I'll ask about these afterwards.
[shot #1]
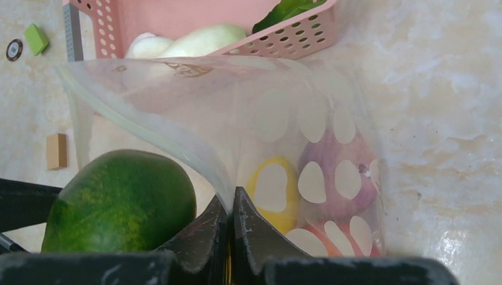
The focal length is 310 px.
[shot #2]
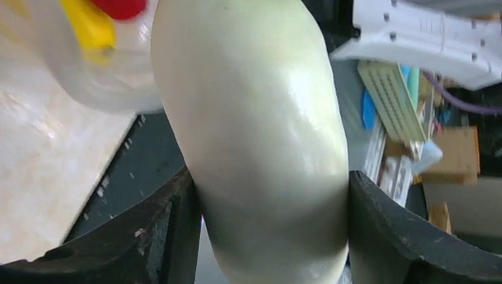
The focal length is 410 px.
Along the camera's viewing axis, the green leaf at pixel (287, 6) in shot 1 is 0.310 metres out.
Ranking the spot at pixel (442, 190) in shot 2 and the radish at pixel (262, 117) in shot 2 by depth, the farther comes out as the spot at pixel (442, 190) in shot 2.
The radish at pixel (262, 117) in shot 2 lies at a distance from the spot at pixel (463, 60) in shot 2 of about 0.376 metres.
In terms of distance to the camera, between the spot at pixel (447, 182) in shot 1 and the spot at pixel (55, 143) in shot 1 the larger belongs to the spot at pixel (55, 143) in shot 1.
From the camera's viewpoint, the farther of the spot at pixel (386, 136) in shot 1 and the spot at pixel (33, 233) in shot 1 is the spot at pixel (33, 233) in shot 1.
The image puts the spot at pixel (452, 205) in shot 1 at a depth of 0.270 metres.
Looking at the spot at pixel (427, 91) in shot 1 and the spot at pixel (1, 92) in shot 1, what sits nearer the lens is the spot at pixel (427, 91) in shot 1.
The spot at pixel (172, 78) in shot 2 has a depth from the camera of 0.118 metres.
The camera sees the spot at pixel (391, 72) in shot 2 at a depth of 0.756 metres.
